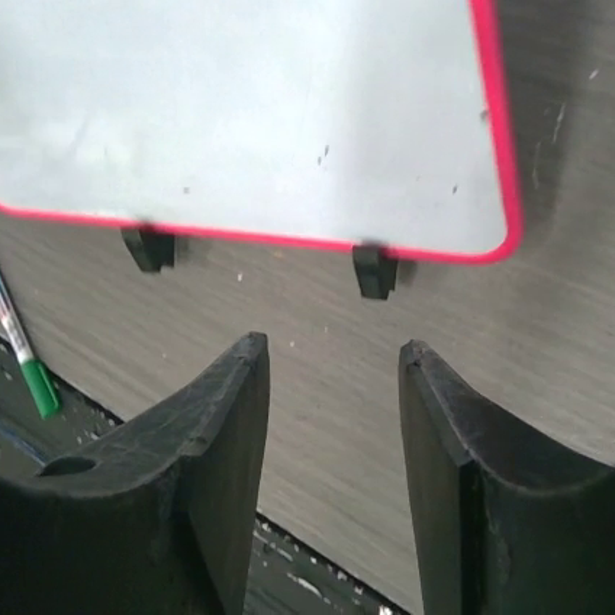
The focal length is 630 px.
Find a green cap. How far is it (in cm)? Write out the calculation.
Location: (34, 369)
Opposite edges: (30, 361), (51, 414)
Apparent size = sqrt((51 - 30)**2 + (414 - 361)**2) = 57 px
Actual size ~ 3.9 cm
Depth = focal length * actual size / apparent size = 630 * 3.9 / 57 = 43.1 cm
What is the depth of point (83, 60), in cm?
25.0
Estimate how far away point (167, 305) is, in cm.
38.8
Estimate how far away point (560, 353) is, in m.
0.29
